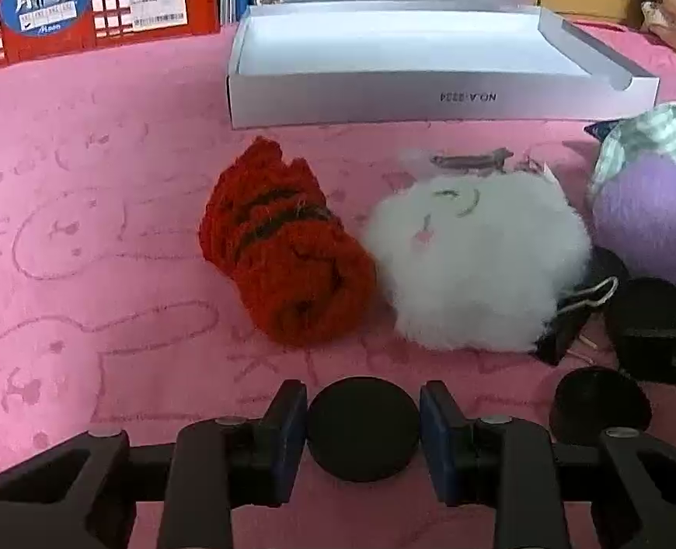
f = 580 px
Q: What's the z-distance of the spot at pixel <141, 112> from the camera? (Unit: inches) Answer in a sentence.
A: The spot at pixel <141, 112> appears at a camera distance of 15.2in.
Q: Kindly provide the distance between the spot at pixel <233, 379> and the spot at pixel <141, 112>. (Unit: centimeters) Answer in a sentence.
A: The vector from the spot at pixel <233, 379> to the spot at pixel <141, 112> has a length of 26.5cm.
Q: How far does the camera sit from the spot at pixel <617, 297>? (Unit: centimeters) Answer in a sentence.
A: Measured from the camera, the spot at pixel <617, 297> is 20.5cm away.
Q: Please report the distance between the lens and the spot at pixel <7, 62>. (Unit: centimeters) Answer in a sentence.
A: The camera is separated from the spot at pixel <7, 62> by 54.0cm.
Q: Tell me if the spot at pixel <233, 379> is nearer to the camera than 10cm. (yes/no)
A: no
